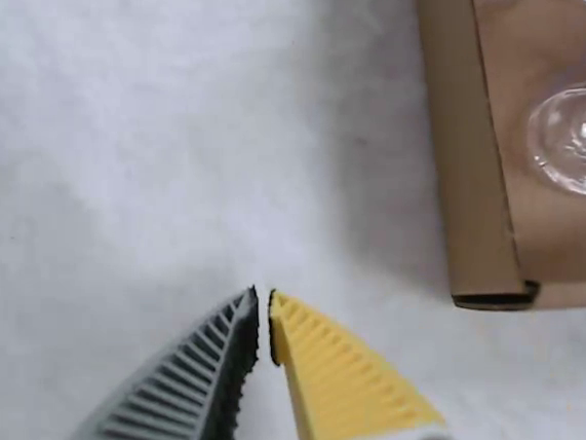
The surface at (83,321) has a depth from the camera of fifteen centimetres.
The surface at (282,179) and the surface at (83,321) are eight centimetres apart.
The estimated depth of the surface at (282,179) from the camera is sixteen centimetres.
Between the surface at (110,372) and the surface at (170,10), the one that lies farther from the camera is the surface at (170,10).
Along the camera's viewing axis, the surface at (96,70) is seventeen centimetres out.
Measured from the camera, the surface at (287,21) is seventeen centimetres away.
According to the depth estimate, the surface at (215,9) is seventeen centimetres from the camera.
